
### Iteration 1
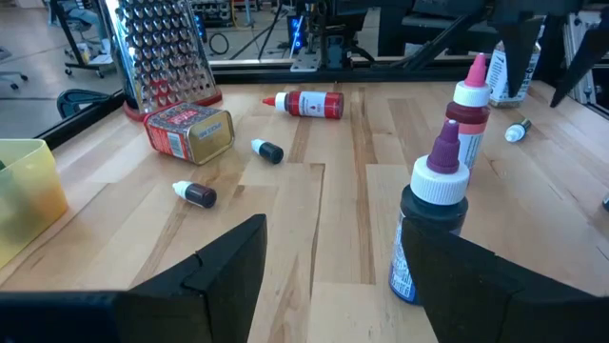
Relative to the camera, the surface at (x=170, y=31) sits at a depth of 45.2 cm.
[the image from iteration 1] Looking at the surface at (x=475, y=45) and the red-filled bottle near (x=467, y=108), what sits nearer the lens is the red-filled bottle near (x=467, y=108).

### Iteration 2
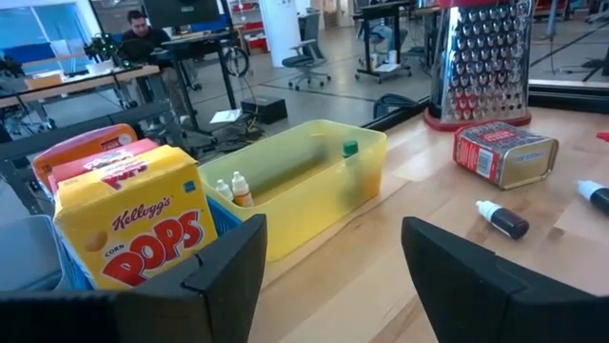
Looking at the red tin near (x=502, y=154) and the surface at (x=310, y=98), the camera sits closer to the red tin near (x=502, y=154).

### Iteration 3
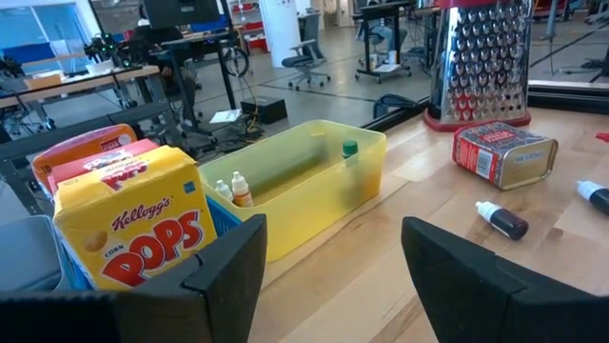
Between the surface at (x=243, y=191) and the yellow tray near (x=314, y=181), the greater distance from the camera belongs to the surface at (x=243, y=191).
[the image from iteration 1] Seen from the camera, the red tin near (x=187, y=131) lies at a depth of 32.9 cm.
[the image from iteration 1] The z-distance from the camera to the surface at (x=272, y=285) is 21.6 cm.

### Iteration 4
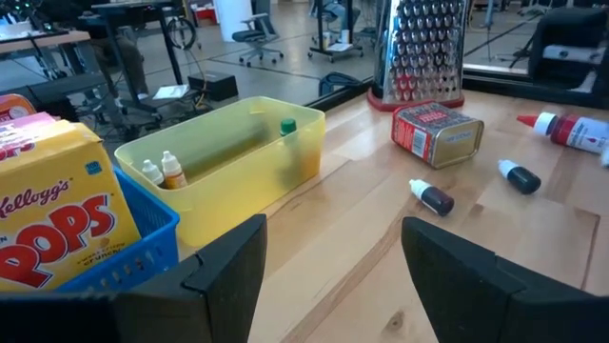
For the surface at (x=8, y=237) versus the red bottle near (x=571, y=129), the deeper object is the red bottle near (x=571, y=129).

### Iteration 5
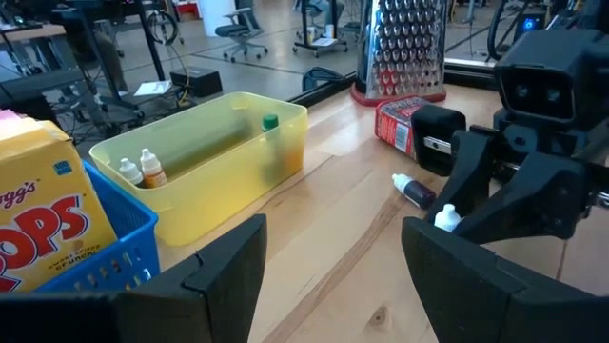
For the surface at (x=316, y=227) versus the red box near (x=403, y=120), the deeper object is the red box near (x=403, y=120).

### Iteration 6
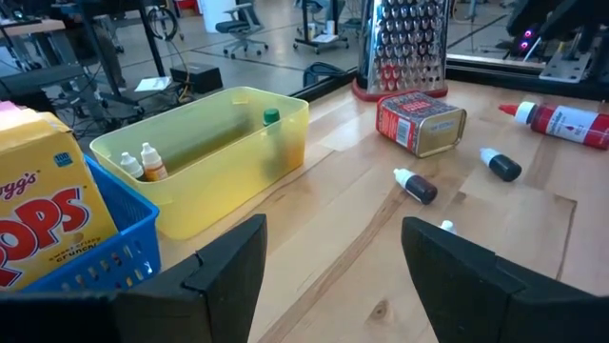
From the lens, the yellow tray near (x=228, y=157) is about 26.1 cm away.
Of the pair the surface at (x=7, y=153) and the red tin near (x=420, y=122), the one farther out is the red tin near (x=420, y=122).
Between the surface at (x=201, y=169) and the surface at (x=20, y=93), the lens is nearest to the surface at (x=201, y=169).
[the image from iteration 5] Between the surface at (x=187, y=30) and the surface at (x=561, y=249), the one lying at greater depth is the surface at (x=187, y=30).
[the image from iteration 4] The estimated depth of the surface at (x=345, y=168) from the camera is 36.1 cm.
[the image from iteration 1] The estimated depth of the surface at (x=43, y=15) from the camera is 455.7 cm.
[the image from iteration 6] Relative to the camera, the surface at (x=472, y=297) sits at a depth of 6.9 cm.
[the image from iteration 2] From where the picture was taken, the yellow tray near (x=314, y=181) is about 27.9 cm away.
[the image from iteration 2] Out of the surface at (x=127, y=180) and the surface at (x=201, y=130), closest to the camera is the surface at (x=127, y=180).
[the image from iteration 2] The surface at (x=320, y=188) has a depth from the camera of 28.8 cm.
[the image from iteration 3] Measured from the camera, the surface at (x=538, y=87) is 55.3 cm away.
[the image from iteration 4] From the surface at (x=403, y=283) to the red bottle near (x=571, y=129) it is 29.4 cm.
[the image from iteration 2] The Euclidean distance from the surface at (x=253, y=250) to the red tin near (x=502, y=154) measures 31.2 cm.
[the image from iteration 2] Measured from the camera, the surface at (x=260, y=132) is 312.0 cm away.
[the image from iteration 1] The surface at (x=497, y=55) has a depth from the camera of 42.2 cm.
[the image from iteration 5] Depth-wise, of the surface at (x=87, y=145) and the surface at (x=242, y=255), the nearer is the surface at (x=242, y=255).
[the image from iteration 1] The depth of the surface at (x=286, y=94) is 44.5 cm.
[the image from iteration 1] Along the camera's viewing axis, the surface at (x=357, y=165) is 33.7 cm out.
